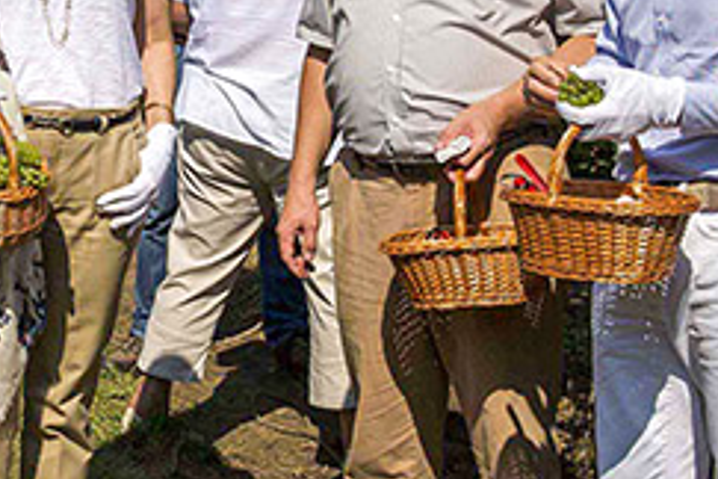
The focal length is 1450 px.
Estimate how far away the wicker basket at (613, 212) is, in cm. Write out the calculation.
Edges: (506, 203), (701, 203)
True size ≈ 33.3 cm
Apparent size = 701 - 506 = 195 px
Distance from the camera = focal length · true size / apparent size = 1450 · 33.3 / 195 = 247.6 cm
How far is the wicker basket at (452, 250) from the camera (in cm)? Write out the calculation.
Edges: (382, 246), (517, 246)
True size ≈ 25.7 cm
Apparent size = 517 - 382 = 135 px
Distance from the camera = focal length · true size / apparent size = 1450 · 25.7 / 135 = 276.0 cm
